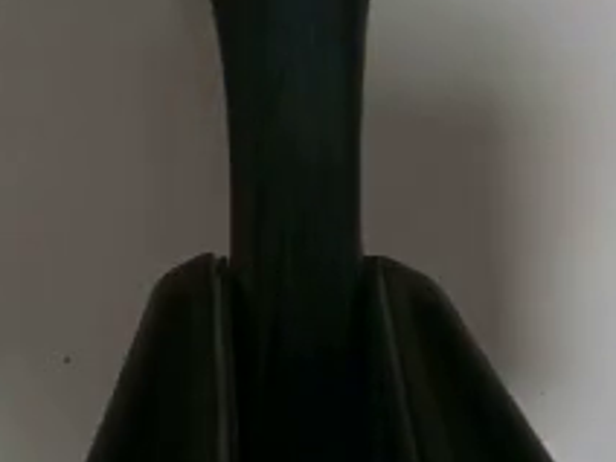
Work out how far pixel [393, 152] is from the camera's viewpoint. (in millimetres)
161mm

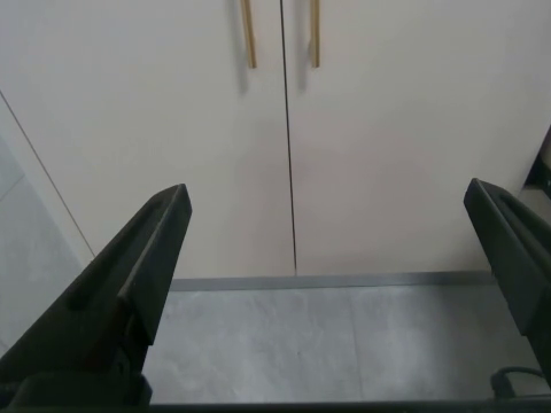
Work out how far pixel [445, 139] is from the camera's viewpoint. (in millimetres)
588mm

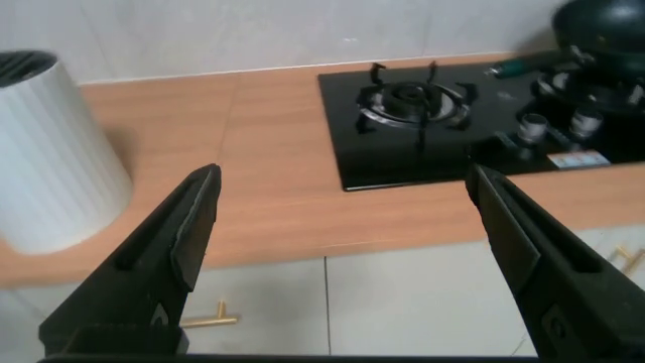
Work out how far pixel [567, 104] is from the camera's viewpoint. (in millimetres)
608mm

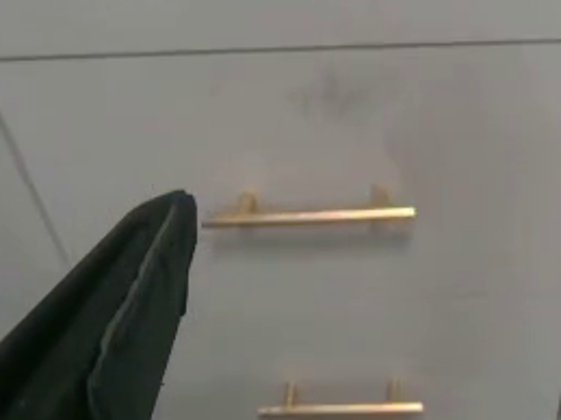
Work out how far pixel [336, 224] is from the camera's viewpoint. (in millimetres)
547mm

